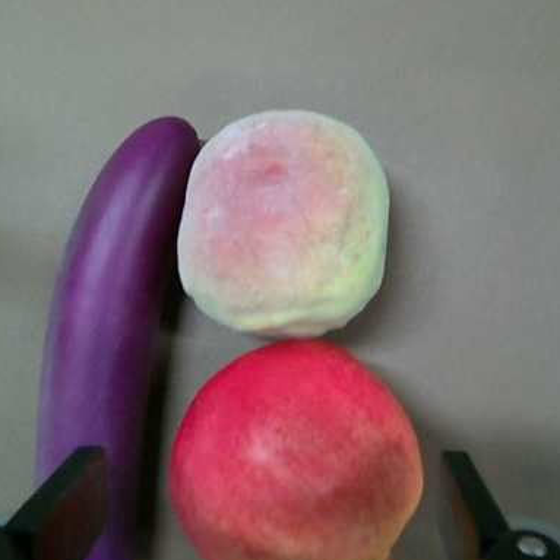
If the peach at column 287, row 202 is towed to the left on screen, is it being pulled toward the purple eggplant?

Yes.

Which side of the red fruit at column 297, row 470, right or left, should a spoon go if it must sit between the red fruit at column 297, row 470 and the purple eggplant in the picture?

Left.

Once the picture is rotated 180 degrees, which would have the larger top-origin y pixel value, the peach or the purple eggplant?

The peach.

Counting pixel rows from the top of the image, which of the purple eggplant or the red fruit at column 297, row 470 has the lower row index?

The purple eggplant.

